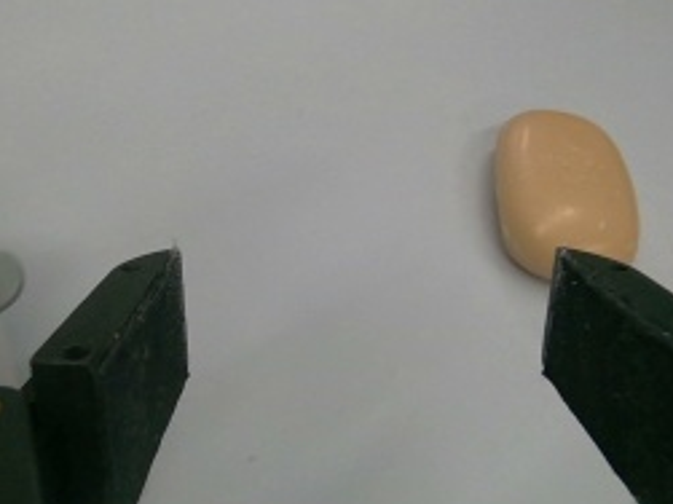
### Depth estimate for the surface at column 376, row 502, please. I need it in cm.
~17.8 cm

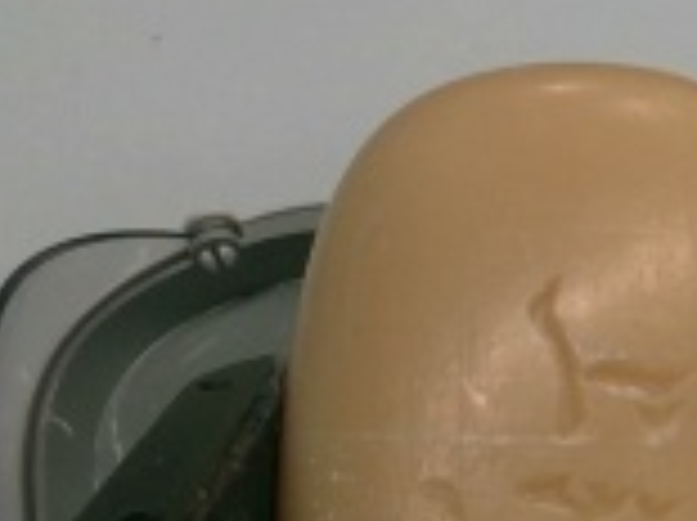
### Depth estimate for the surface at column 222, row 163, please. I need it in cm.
~25.5 cm

